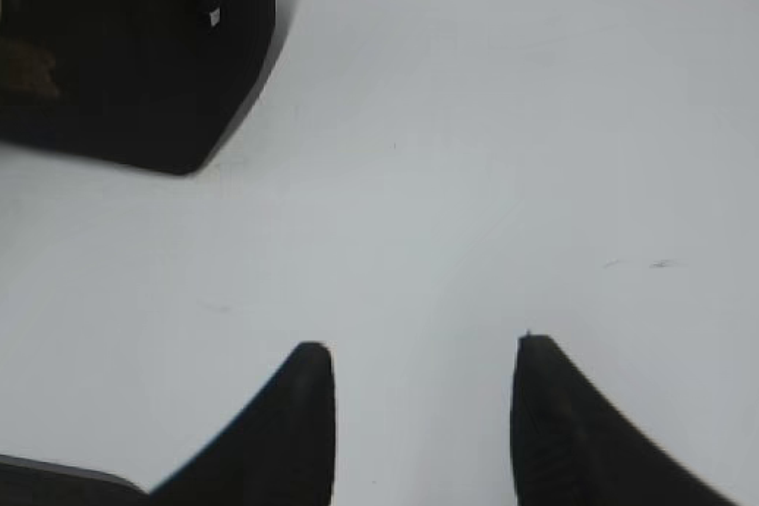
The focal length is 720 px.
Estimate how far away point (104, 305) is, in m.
0.37
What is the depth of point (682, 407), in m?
0.35
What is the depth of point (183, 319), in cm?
36.9
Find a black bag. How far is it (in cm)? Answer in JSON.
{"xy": [122, 35], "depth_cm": 36.9}
